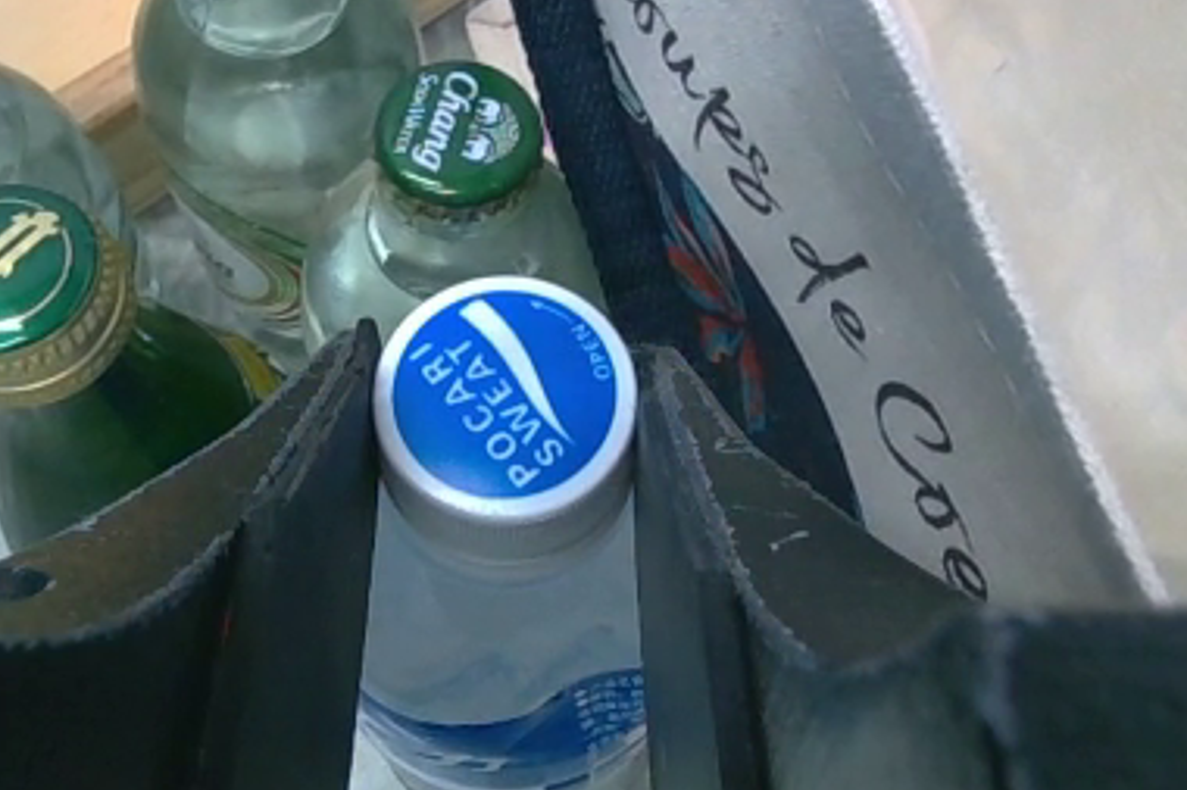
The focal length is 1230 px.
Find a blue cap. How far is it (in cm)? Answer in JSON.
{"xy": [501, 385], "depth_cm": 13.1}
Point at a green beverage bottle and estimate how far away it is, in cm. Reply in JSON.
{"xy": [273, 42], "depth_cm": 23.9}
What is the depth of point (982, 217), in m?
0.092
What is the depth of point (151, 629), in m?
0.065
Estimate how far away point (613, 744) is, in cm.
18.7
